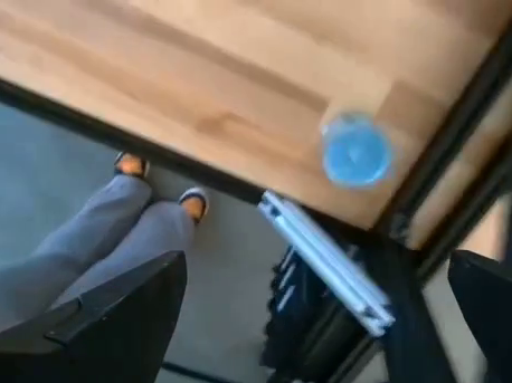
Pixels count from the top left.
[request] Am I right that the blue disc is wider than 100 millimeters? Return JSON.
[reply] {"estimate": false}
